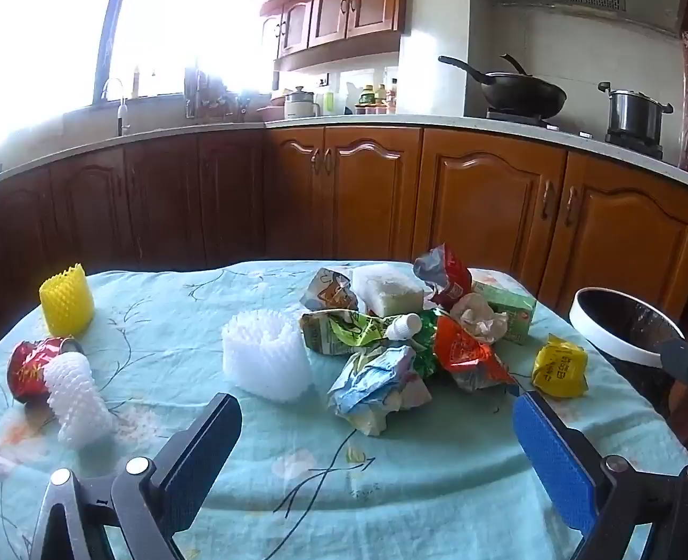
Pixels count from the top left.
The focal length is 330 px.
As seen in the photo, which lies farther from the camera: the point at (275, 284) or the point at (299, 558)?
[a] the point at (299, 558) [b] the point at (275, 284)
[b] the point at (275, 284)
How far into the scene is the point at (500, 461), counting from the camera?
[a] 33 cm [b] 12 cm [c] 20 cm
[c] 20 cm
Distance, the point at (275, 284) to the point at (553, 73)?
[a] 135 cm [b] 78 cm [c] 233 cm
[a] 135 cm
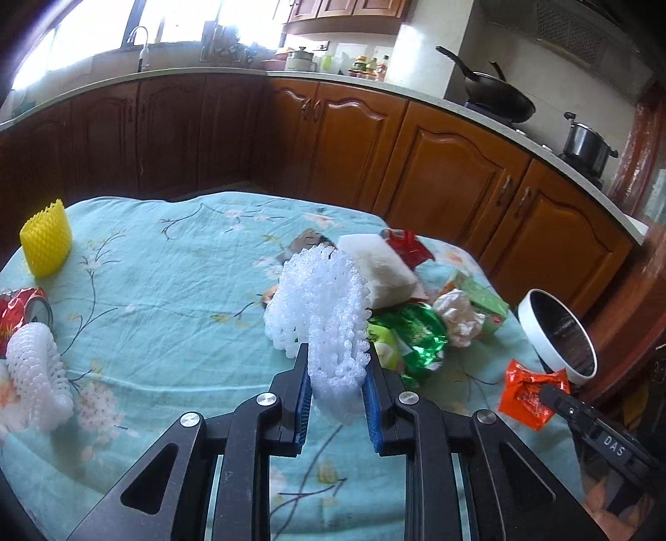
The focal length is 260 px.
As seen in the photo, which lies farther from the camera: the point at (194, 219) or the point at (163, 191)?
[a] the point at (163, 191) [b] the point at (194, 219)
[a] the point at (163, 191)
How far into the scene is the point at (329, 119), counting from the camera?
[a] 88 cm [b] 141 cm [c] 55 cm
[a] 88 cm
Distance, the point at (391, 334) to the point at (329, 119)?
[a] 44 cm [b] 208 cm [c] 451 cm [d] 96 cm
[d] 96 cm
